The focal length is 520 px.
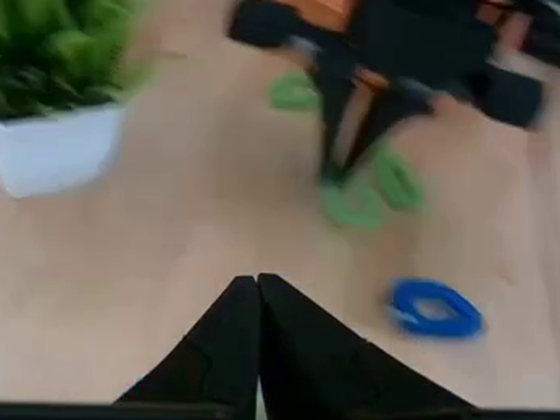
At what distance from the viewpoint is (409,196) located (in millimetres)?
402

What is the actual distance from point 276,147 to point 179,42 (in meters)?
0.13

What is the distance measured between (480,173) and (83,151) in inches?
12.80

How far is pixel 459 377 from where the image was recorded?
316 millimetres

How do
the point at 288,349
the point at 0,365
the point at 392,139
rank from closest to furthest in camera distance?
the point at 288,349 → the point at 0,365 → the point at 392,139

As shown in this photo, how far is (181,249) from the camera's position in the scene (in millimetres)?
299

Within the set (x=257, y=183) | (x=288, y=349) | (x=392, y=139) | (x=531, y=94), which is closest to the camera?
(x=288, y=349)

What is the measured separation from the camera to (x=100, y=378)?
9.28 inches

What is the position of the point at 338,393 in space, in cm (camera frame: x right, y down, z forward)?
(0.6, 2.1, 6.3)

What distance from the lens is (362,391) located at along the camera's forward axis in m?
0.06

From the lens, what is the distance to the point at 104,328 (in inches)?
9.90

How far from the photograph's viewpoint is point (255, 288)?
9.9 cm

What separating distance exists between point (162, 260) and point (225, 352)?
0.23 m

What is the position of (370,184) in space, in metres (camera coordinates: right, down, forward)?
(0.063, -0.018, 0.397)

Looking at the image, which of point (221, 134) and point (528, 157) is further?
point (528, 157)

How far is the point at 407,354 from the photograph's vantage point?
31.3cm

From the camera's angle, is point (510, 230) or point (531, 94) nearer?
point (531, 94)

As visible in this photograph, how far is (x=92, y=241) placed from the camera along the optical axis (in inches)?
11.01

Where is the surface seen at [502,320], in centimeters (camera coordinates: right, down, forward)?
(13.8, 7.0, 35.8)

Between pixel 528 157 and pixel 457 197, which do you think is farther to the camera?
pixel 528 157

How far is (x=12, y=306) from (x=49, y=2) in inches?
5.65

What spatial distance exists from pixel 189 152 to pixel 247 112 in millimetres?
72

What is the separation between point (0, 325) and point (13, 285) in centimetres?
2.3
